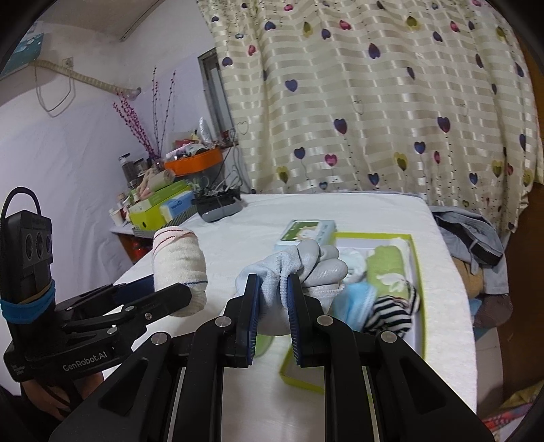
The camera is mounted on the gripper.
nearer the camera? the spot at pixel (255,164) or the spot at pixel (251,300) spot at pixel (251,300)
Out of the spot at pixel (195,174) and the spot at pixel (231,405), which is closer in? spot at pixel (231,405)
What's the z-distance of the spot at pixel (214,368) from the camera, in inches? 2.2
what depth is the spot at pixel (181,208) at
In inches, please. 29.3
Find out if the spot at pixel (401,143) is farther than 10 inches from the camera Yep.
